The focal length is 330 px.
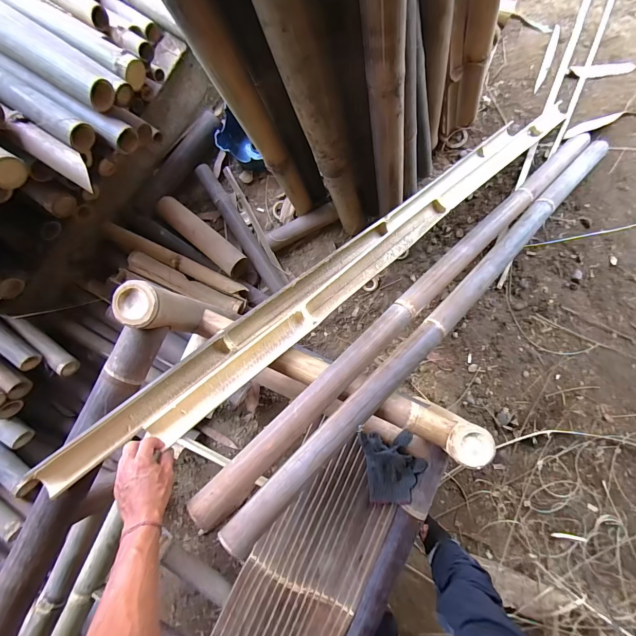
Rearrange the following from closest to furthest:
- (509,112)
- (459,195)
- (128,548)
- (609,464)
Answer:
(128,548) → (459,195) → (609,464) → (509,112)

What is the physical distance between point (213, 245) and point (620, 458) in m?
1.457

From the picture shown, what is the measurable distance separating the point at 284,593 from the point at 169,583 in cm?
59.2

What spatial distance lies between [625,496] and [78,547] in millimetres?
1474

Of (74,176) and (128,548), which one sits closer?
(128,548)

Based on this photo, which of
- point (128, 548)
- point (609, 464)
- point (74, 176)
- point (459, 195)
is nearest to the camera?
point (128, 548)

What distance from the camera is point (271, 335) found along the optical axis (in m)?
0.678

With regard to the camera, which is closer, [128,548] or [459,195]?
[128,548]

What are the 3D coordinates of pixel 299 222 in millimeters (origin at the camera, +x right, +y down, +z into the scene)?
(-61, -316, 1085)

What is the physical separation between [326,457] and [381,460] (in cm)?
23.9

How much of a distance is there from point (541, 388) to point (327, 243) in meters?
0.849

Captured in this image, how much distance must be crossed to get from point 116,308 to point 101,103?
1.639 ft

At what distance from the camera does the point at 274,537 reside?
0.759 meters

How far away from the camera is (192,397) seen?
60.9 centimetres

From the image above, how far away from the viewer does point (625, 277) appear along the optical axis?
1054 mm

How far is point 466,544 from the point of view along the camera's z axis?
1019mm

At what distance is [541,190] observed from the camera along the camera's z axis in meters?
0.937

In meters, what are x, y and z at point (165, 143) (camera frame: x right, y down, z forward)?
(-0.541, -0.617, 1.160)

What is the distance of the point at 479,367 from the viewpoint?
42.34 inches

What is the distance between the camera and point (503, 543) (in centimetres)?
101.5

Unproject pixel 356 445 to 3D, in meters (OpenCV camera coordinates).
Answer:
(0.092, 0.306, 0.783)

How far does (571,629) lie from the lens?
920 millimetres

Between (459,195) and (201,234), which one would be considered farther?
(201,234)
